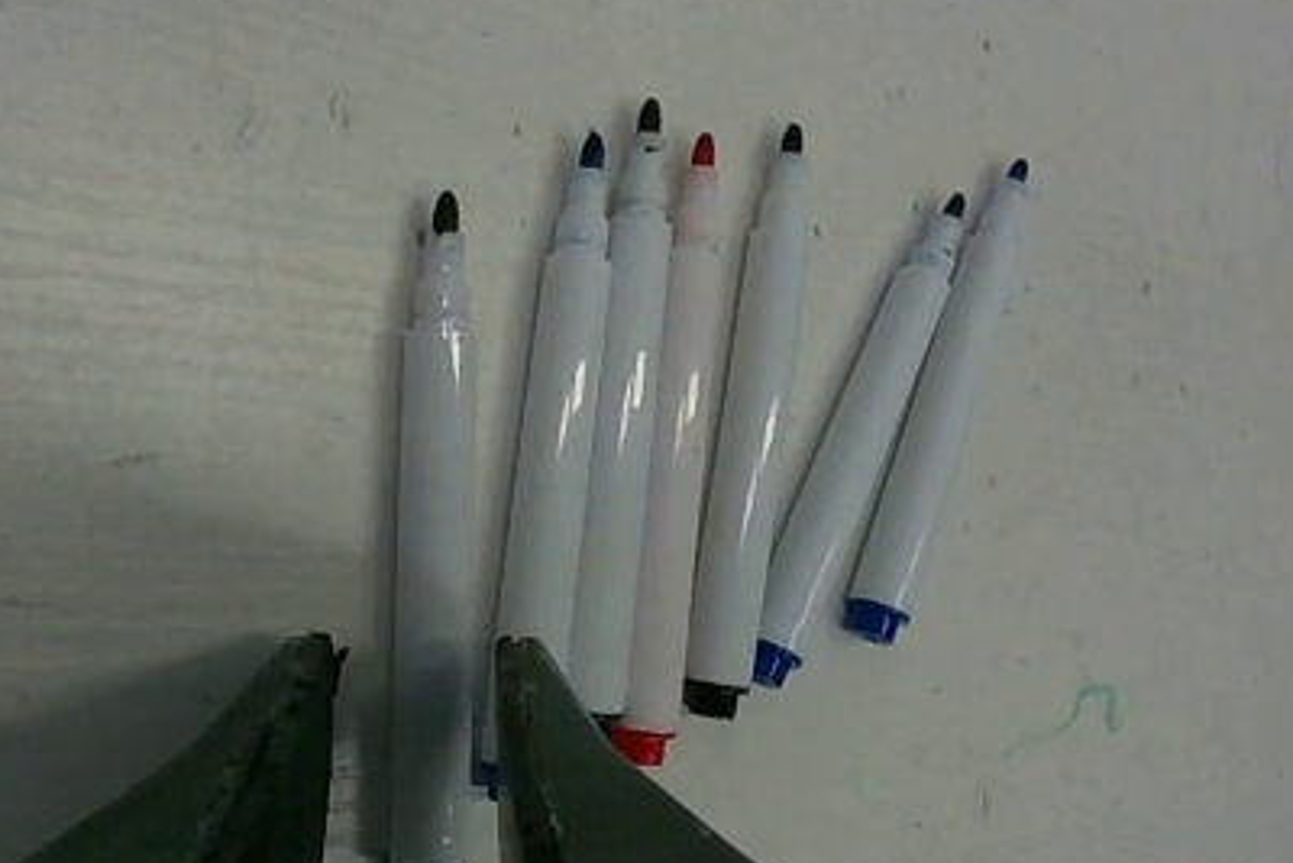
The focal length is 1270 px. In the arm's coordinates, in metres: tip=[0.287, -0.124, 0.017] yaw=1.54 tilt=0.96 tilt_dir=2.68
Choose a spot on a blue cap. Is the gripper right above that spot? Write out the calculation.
Blue cap: pixel (774, 660)
Where the gripper would land: (393, 649)
Gap right in the picture: about 0.060 m
Gap up in the picture: about -0.006 m
Picture right, in the arm's axes = (cos(yaw), sin(yaw)) = (cos(1.54), sin(1.54)) = (0.031, 1.000)
Picture up, in the arm's axes = (-sin(yaw), cos(yaw)) = (-1.000, 0.031)
Move = gap right * picture right + gap up * picture up = 0.060 * (0.031, 1.000) + (-0.006) * (-1.000, 0.031) = (0.008, 0.060) m
Target = tip + move = (0.287, -0.124) + (0.008, 0.060) = (0.295, -0.064) m
Length of the move = sqrt(0.008^2 + 0.060^2) = 0.061 m
Lined up (within 0.02 m)? 0.061 >= 0.02, so no
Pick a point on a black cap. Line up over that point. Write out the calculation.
Black cap: pixel (709, 699)
Where the gripper would land: (393, 649)
Gap right in the picture: about 0.049 m
Gap up in the picture: about -0.010 m
Picture right, in the arm's axes = (cos(yaw), sin(yaw)) = (cos(1.54), sin(1.54)) = (0.031, 1.000)
Picture up, in the arm's axes = (-sin(yaw), cos(yaw)) = (-1.000, 0.031)
Move = gap right * picture right + gap up * picture up = 0.049 * (0.031, 1.000) + (-0.010) * (-1.000, 0.031) = (0.012, 0.049) m
Target = tip + move = (0.287, -0.124) + (0.012, 0.049) = (0.299, -0.075) m
Length of the move = sqrt(0.012^2 + 0.049^2) = 0.050 m
Already lined up (within 0.02 m)? 0.050 >= 0.02, so no
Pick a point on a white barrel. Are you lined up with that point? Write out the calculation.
White barrel: pixel (945, 402)
Where the gripper would land: (393, 649)
Gap right in the picture: about 0.098 m
Gap up in the picture: about 0.033 m
Picture right, in the arm's axes = (cos(yaw), sin(yaw)) = (cos(1.54), sin(1.54)) = (0.031, 1.000)
Picture up, in the arm's axes = (-sin(yaw), cos(yaw)) = (-1.000, 0.031)
Move = gap right * picture right + gap up * picture up = 0.098 * (0.031, 1.000) + 0.033 * (-1.000, 0.031) = (-0.030, 0.099) m
Target = tip + move = (0.287, -0.124) + (-0.030, 0.099) = (0.257, -0.025) m
Length of the move = sqrt((-0.030)^2 + 0.099^2) = 0.103 m
Lined up (within 0.02 m)? 0.103 >= 0.02, so no
